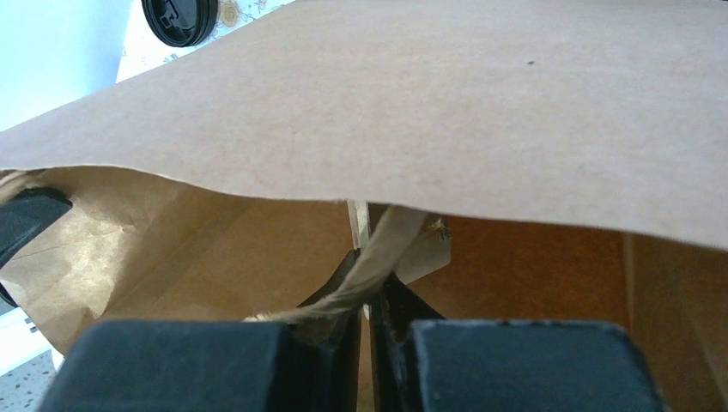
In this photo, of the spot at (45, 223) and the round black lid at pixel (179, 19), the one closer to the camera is the spot at (45, 223).
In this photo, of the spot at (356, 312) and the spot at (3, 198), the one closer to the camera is the spot at (356, 312).
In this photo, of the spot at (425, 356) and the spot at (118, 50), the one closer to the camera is the spot at (425, 356).
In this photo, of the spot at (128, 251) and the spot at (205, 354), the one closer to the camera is the spot at (205, 354).
